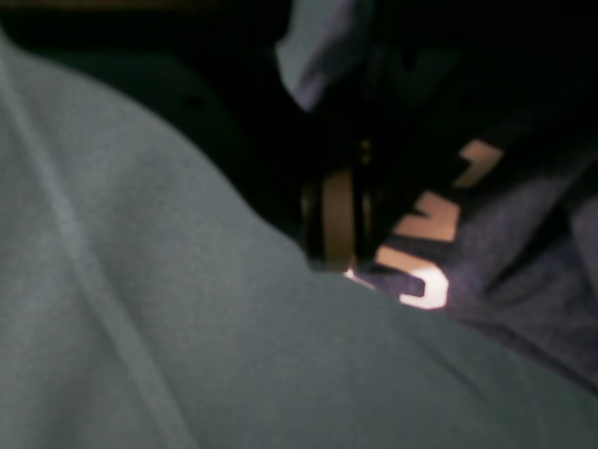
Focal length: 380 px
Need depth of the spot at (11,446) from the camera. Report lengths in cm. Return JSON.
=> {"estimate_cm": 16.0}
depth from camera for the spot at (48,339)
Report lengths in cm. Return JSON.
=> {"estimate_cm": 15.6}
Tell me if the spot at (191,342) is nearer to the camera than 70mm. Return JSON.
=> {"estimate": false}
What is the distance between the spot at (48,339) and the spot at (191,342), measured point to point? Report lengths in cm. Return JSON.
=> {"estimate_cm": 5.2}
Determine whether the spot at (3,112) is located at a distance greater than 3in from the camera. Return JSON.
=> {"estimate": true}
